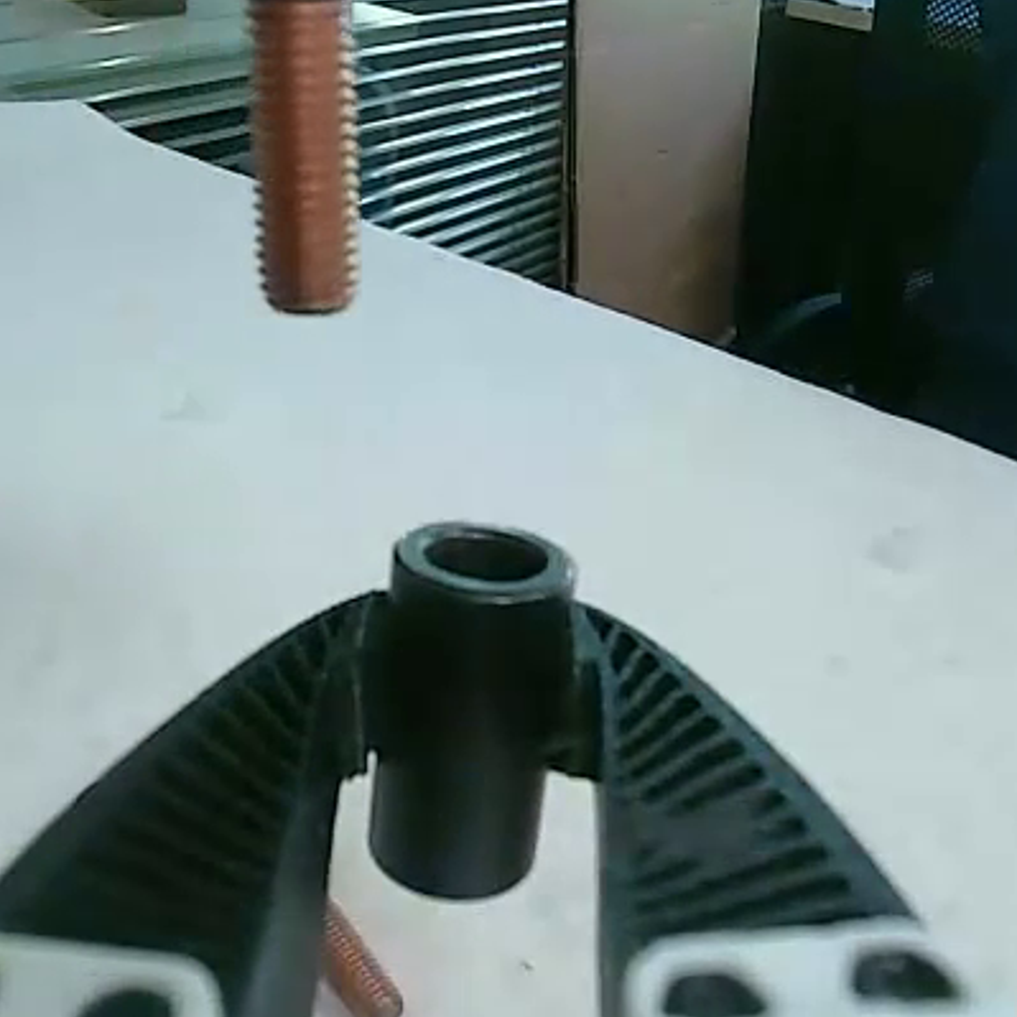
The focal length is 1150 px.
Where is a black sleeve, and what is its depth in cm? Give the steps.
Pixel: (465, 730)
Edges: (472, 526), (472, 898)
Size in the image = 898 - 526 = 372 px
Physical size: about 4.2 cm
Depth = focal length * physical size / size in the image = 1150 * 4.2 / 372 = 13.0 cm
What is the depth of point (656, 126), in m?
1.52
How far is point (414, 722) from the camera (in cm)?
12.2
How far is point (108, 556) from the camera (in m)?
0.35
